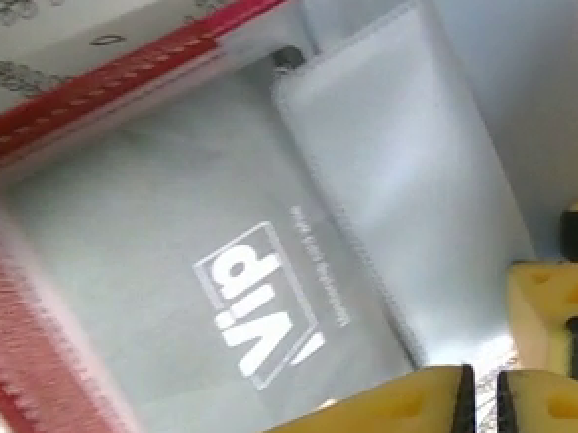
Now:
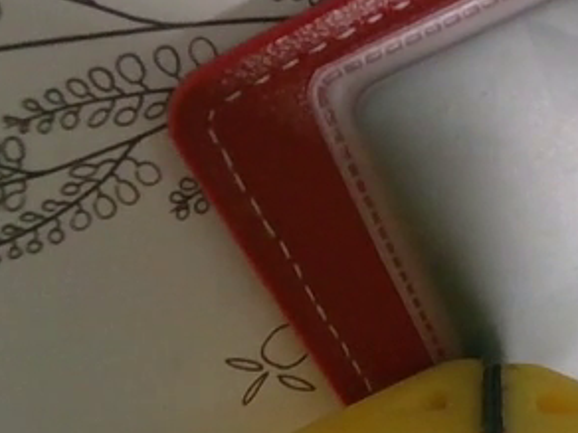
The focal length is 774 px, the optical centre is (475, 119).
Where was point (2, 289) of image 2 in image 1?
out of view
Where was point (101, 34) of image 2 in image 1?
out of view
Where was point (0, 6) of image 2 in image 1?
out of view
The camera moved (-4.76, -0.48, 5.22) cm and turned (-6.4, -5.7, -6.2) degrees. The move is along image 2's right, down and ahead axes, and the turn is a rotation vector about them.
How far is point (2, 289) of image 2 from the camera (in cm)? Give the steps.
In image 1: out of view, so can't triangulate
Depth by eye ≈ 6.6 cm
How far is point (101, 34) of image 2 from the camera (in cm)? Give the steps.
In image 1: out of view, so can't triangulate
Depth by eye ≈ 6.5 cm
